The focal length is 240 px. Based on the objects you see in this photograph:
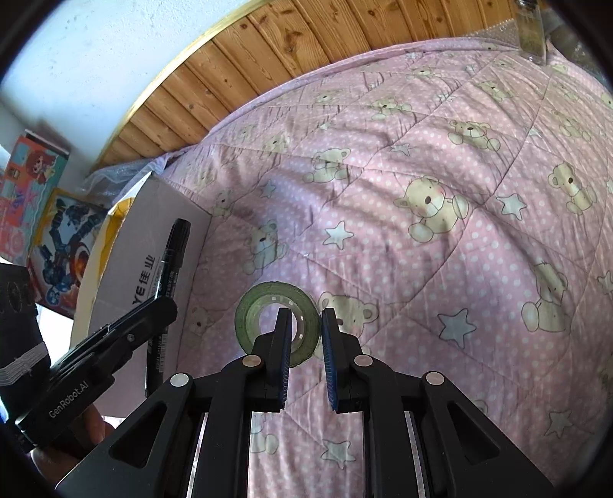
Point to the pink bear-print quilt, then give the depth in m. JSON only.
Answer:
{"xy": [441, 268], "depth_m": 0.155}

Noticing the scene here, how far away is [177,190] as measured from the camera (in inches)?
11.04

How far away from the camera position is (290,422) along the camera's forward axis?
15.7 cm

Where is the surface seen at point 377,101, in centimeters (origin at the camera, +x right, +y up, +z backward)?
(10.5, 21.7, -27.4)

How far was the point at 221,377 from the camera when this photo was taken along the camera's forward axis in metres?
0.068

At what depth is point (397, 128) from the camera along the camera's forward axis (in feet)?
0.767

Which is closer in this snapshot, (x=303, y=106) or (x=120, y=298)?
(x=120, y=298)

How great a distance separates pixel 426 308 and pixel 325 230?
0.117 meters

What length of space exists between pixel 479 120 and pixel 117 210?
0.576m

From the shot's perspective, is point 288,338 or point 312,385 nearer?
point 288,338

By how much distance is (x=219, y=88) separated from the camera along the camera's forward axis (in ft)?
1.407

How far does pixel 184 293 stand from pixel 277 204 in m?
0.167

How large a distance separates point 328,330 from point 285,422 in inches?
4.85

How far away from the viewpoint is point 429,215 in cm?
17.3

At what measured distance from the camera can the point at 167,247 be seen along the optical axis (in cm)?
14.7

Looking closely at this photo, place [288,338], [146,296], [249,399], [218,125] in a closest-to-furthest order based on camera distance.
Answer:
[249,399] < [288,338] < [146,296] < [218,125]

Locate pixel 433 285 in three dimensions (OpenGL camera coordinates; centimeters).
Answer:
(9.5, -2.3, -15.3)

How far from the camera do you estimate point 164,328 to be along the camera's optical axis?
5.07 inches
